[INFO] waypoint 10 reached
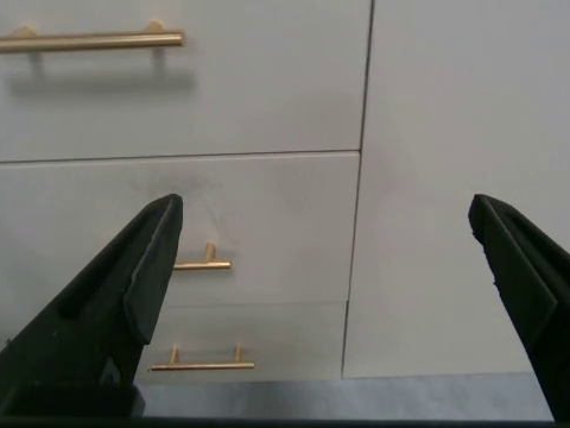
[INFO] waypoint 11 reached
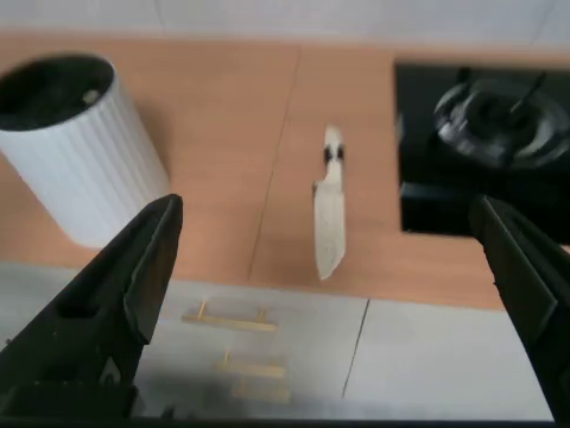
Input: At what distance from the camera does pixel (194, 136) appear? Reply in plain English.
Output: The camera is 0.636 m from pixel (194, 136).
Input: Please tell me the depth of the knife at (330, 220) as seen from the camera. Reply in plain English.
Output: It's about 0.508 m away.
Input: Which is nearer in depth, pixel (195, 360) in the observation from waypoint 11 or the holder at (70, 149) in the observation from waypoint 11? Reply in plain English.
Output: I'd say the holder at (70, 149) in the observation from waypoint 11.
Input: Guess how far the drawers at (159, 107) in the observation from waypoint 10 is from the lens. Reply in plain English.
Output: Somewhere near 0.297 m.
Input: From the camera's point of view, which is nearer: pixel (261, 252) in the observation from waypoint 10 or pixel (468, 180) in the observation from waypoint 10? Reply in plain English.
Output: Pixel (468, 180) in the observation from waypoint 10 is nearer the lens.
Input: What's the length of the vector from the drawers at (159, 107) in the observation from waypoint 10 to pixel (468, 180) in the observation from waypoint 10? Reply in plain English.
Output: 0.272 m
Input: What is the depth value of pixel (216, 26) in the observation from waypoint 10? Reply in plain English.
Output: 0.256 m, roughly.
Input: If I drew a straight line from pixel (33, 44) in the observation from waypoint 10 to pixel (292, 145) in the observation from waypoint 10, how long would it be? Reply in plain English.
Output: About 0.185 m.
